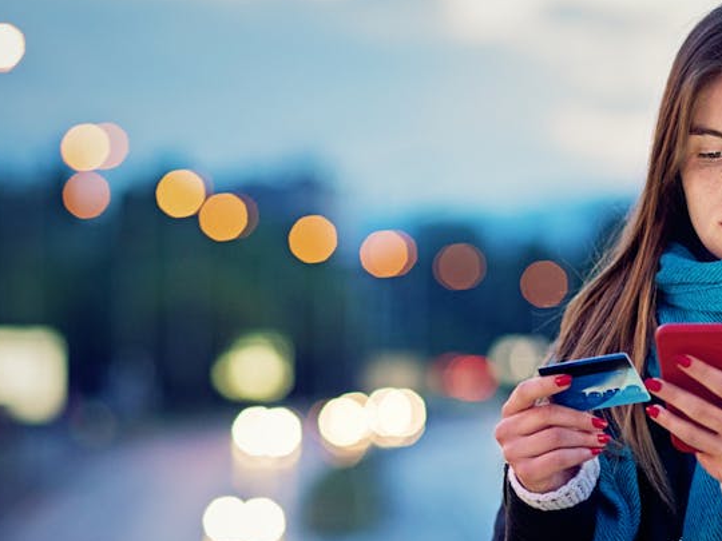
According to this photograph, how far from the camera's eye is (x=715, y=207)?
252 cm

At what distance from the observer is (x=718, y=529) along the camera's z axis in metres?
2.32

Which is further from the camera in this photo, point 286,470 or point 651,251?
point 286,470

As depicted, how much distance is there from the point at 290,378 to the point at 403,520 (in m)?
37.2

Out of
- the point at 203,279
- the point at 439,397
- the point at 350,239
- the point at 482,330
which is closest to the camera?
the point at 482,330

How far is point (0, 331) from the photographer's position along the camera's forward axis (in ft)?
137

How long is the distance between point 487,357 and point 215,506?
10739 mm

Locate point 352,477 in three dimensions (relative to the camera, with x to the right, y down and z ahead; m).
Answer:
(-0.21, 5.11, 38.84)

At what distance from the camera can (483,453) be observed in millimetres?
48704

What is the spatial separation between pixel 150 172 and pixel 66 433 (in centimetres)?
2169

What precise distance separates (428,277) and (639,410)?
162 feet

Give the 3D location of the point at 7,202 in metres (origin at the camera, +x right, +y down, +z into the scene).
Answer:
(-11.83, -2.29, 53.74)

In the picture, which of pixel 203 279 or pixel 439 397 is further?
pixel 203 279

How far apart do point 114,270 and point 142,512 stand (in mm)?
27803

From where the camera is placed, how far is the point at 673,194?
269 centimetres

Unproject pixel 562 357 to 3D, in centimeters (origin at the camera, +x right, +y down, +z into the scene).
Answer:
(35, 15, 275)

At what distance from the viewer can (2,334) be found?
41.7 m

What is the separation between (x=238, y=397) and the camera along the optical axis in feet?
242

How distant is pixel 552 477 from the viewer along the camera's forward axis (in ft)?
7.76

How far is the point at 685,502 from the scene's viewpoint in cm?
246

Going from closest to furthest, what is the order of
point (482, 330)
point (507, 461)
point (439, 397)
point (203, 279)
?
point (507, 461), point (482, 330), point (439, 397), point (203, 279)

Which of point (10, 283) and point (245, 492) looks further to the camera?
point (10, 283)

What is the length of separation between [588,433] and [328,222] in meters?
47.4
